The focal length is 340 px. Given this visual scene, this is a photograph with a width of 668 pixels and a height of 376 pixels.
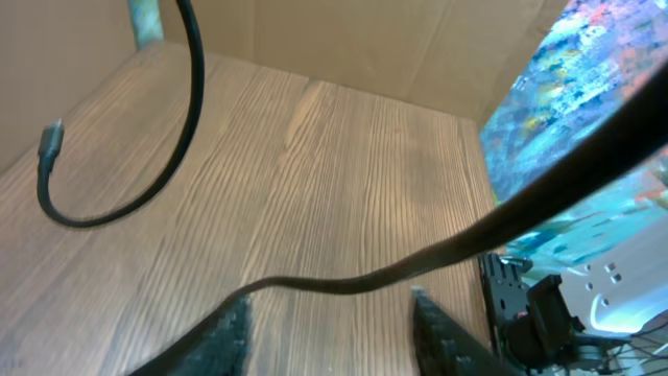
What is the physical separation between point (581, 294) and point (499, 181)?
74.4 cm

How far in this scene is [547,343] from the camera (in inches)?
14.07

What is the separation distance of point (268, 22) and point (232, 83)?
156 mm

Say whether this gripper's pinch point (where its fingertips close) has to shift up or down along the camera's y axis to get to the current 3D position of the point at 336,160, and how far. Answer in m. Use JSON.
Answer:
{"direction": "up", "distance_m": 0.089}

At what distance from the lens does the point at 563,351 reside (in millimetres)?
347

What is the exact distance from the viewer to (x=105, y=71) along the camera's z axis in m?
0.664

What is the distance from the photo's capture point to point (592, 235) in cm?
113.6

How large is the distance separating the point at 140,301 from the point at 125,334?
41 mm

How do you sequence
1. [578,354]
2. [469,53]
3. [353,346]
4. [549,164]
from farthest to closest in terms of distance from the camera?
1. [549,164]
2. [469,53]
3. [353,346]
4. [578,354]

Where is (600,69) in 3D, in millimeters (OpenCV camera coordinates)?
(581, -261, 734)

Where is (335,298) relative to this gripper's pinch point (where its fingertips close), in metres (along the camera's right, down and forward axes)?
(0.002, 0.120, 0.383)

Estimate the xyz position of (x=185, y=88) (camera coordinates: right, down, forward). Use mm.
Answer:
(-313, -210, 705)

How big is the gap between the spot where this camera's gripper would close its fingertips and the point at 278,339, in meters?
0.373

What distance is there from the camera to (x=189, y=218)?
1.674 feet

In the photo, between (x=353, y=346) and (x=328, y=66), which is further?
(x=328, y=66)

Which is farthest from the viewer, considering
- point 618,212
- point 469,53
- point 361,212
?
point 618,212

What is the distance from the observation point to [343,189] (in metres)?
0.613

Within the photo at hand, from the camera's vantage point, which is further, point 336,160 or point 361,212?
point 336,160

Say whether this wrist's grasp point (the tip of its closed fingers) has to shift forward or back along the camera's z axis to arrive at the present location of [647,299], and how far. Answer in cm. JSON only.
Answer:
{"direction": "forward", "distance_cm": 18.0}

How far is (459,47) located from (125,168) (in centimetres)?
69.2

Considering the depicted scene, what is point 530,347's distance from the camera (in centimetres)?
40.2

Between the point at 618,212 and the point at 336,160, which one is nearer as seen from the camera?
the point at 336,160

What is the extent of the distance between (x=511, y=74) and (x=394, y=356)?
2.149ft

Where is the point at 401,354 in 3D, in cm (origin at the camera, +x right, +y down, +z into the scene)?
(8.8, 21.9, 44.7)

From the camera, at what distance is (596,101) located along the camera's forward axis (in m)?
0.789

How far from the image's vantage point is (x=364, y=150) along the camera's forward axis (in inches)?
27.30

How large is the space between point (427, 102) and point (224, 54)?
1.663 ft
